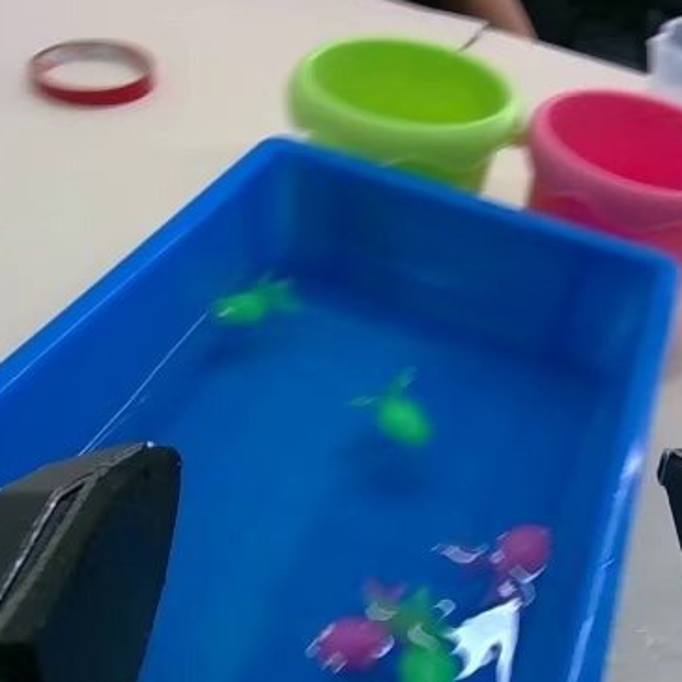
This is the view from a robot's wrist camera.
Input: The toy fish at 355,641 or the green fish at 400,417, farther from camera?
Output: the green fish
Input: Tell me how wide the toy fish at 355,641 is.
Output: 2.1 cm
